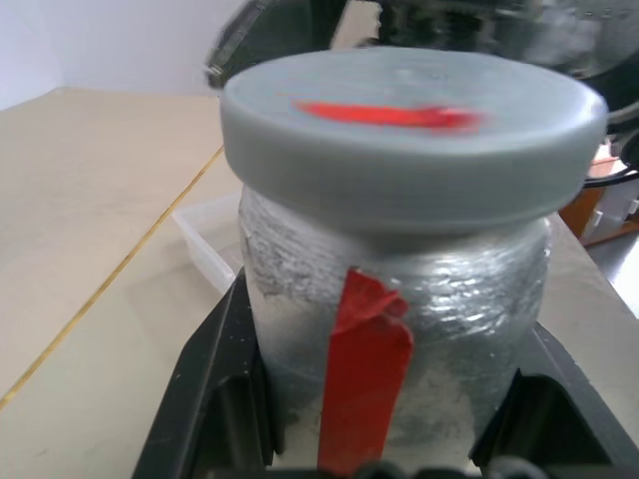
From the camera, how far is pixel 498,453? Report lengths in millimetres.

66 millimetres

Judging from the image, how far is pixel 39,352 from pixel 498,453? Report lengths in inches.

11.1 inches

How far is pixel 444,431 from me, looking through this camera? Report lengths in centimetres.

6.1 centimetres

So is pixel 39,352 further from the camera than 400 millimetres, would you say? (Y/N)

N

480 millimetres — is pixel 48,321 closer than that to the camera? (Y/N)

Y

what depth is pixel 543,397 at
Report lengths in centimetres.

6.0 centimetres

